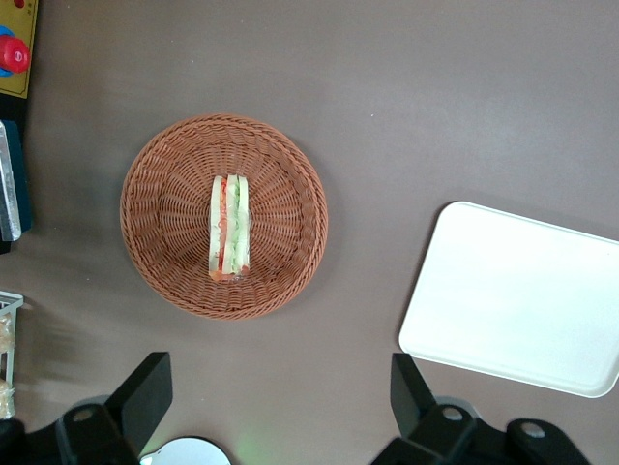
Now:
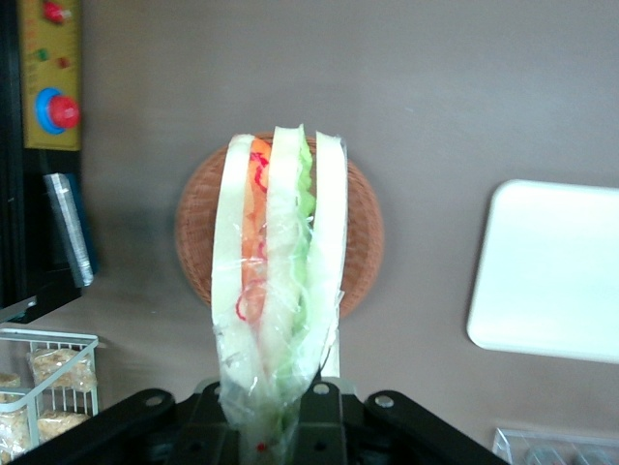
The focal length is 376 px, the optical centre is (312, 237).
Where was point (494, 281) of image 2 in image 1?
[429, 293]
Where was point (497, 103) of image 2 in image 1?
[456, 123]
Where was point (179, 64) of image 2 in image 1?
[147, 28]
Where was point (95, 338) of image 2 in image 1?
[20, 298]
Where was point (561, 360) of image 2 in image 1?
[480, 376]
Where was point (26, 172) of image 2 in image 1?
out of view
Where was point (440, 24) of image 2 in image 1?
[413, 37]
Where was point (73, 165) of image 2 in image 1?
[19, 113]
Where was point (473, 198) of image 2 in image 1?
[420, 211]
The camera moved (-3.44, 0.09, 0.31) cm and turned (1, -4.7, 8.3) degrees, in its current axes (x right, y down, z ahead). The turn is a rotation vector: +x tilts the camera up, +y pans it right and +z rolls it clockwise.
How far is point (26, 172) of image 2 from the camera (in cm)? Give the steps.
In image 1: out of view, so can't triangulate
Estimated depth: about 46.6 cm
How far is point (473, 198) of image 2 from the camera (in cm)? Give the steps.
In image 1: (420, 211)
Lens distortion: small
With the camera's turn undone = (420, 211) rotated by (-1, 4.7, -8.3) degrees = (449, 199)
Shift in x = 449 - 473 = -24 px
Pixels from centre = 449 - 312 = 137 px
Depth = (focal length * move right - pixels from centre * move ahead) / shift = (376 * (-3.44) - 137 * 0.31) / (-24) = (-1293.44 - 42.47) / (-24) = -1335.91 / (-24) = 55.7 cm
